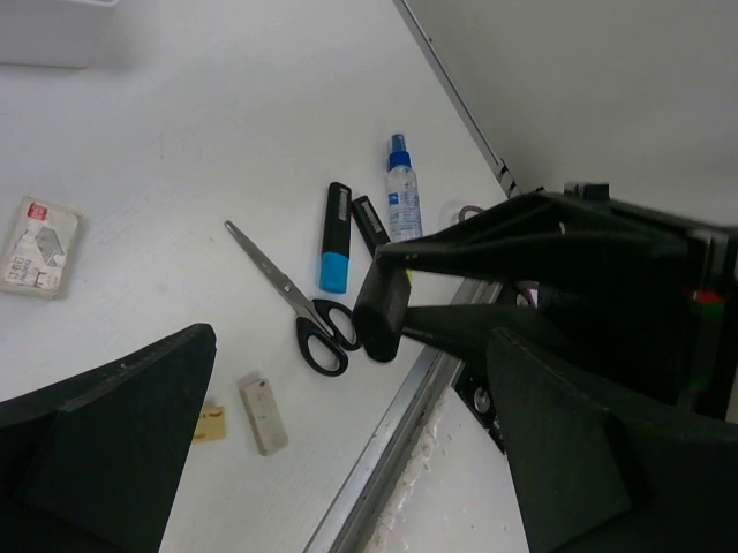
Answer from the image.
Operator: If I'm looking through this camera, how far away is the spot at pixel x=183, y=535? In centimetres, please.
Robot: 28.8 cm
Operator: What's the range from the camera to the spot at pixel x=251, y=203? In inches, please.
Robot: 14.5 in
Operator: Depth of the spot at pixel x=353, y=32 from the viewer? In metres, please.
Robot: 0.490 m
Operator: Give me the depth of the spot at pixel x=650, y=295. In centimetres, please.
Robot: 13.3 cm
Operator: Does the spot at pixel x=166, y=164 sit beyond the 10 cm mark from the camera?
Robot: Yep
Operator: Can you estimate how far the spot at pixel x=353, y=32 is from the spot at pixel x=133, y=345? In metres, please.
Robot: 0.397 m
